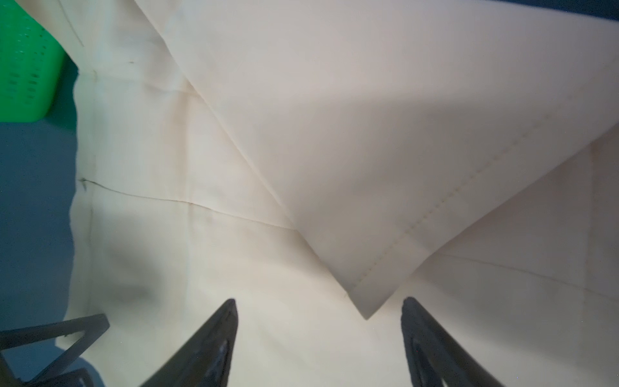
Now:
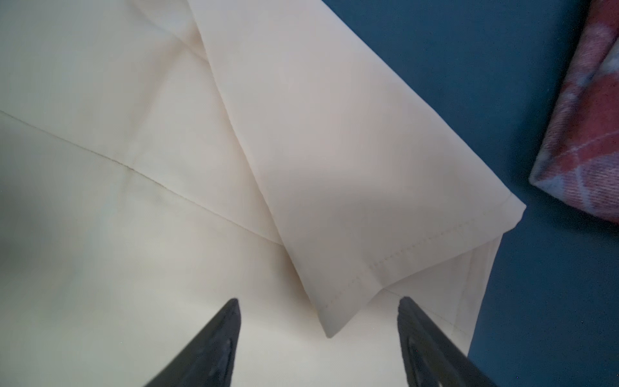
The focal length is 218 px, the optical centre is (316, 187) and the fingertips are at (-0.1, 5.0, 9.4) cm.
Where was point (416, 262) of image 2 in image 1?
[468, 210]
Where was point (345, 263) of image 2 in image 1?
[370, 234]
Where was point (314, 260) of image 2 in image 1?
[335, 238]
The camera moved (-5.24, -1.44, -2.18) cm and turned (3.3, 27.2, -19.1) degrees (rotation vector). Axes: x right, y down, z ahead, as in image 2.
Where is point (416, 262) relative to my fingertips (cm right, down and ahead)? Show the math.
In image 1: (468, 210)
Lens distortion: small
Without the rotation = (468, 210) rotated by (-3.3, -27.2, 19.1) degrees = (333, 243)
Shift in x = 333 - 416 = -83 px
Pixels from centre = 333 - 316 = 17 px
Depth = (focal length · move right - pixels from centre · move ahead) / shift = (218 · (-5.24) - 17 · (-2.18)) / (-83) = (-1142.32 - (-37.06)) / (-83) = -1105.26 / (-83) = 13.3 cm
Right of the camera ≈ 6.1 cm
Down from the camera ≈ 4.3 cm
Offset = (right, down, depth) - fingertips = (6.1, 4.3, 13.3) - (-0.1, 5.0, 9.4) = (6.2, -0.7, 3.9) cm
Between the fingers? no
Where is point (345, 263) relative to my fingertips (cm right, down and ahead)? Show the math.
In image 1: (370, 234)
Lens distortion: small
Without the rotation = (370, 234) rotated by (-3.3, -27.2, 19.1) degrees = (245, 246)
Shift in x = 245 - 345 = -100 px
Pixels from centre = 245 - 316 = -71 px
Depth = (focal length · move right - pixels from centre · move ahead) / shift = (218 · (-5.24) - (-71) · (-2.18)) / (-100) = (-1142.32 - 154.78) / (-100) = -1297.1 / (-100) = 13.0 cm
Right of the camera ≈ 1.7 cm
Down from the camera ≈ 4.2 cm
Offset = (right, down, depth) - fingertips = (1.7, 4.2, 13.0) - (-0.1, 5.0, 9.4) = (1.8, -0.8, 3.6) cm
Between the fingers? no
